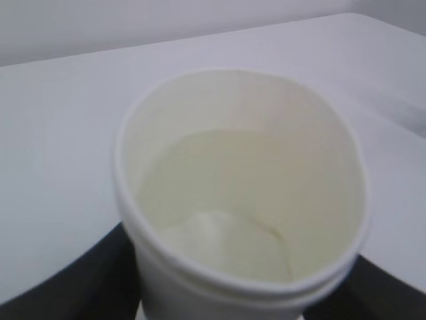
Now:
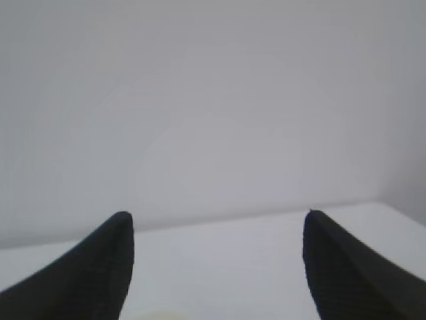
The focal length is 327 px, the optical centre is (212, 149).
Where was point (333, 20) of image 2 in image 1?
out of view
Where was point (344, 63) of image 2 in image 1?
out of view
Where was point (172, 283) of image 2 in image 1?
[105, 137]
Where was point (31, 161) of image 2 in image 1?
out of view
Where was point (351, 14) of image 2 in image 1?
out of view
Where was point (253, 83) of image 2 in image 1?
out of view
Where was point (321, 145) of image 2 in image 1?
out of view
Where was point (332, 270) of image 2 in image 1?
on the gripper
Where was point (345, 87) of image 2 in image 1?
out of view
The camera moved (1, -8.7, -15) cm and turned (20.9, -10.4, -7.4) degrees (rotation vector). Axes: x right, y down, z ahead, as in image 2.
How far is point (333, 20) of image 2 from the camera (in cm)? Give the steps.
Same point in image 1: out of view, so can't triangulate
Depth by eye ≈ 48.4 cm
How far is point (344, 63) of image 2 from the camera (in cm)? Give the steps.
Same point in image 1: out of view, so can't triangulate
Depth by eye ≈ 52.0 cm
